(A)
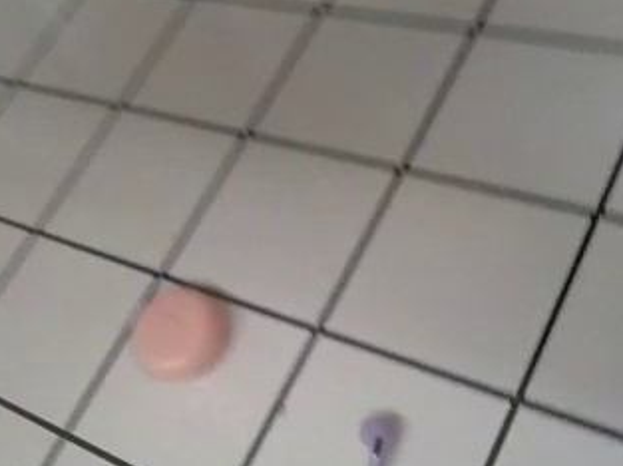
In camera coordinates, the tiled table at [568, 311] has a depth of 34.9cm.
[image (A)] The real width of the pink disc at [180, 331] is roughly 4.9cm.
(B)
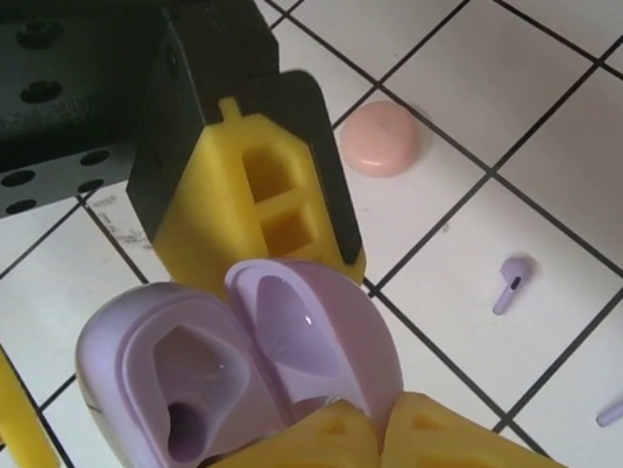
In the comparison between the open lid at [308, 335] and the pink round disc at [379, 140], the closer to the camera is the open lid.
